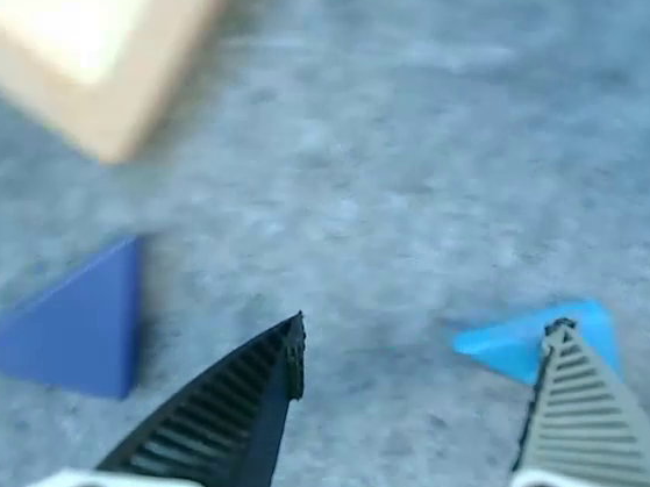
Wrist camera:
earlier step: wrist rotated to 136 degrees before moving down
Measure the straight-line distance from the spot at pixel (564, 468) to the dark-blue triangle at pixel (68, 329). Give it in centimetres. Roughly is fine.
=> 11 centimetres.
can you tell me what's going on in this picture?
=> it's a close, slightly blurry view of a mottled grey surface with a few coloured pieces on it and two ridged gripper fingers reaching in from the bottom.
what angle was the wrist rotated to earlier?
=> it was rotated to 136 degrees.
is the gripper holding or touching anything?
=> nothing gripped, though one fingertip overlaps the light blue piece and may be touching it
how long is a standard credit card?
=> about 8.6 cm
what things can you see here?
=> dark blue triangle, light blue piece, tan block, gripper fingers
